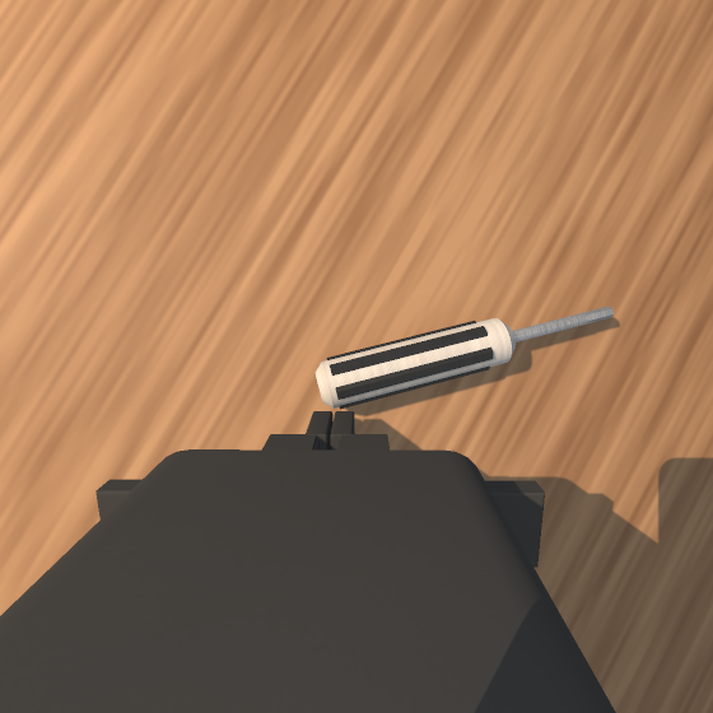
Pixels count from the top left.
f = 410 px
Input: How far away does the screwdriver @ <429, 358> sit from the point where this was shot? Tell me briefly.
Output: Around 13.3 cm.
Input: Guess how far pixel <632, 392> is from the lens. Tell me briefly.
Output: Approximately 15.8 cm.
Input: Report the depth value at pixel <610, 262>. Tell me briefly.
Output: Estimated at 15.8 cm.
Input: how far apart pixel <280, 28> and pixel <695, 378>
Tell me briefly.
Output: Estimated: 20.3 cm.
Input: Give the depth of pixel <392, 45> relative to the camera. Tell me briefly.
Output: 15.0 cm or so.
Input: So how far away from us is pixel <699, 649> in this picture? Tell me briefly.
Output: It's about 16.0 cm away.
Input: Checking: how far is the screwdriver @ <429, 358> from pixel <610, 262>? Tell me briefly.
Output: I'd say 8.6 cm.
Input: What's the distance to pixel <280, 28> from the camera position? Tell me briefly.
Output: 14.6 cm, roughly.
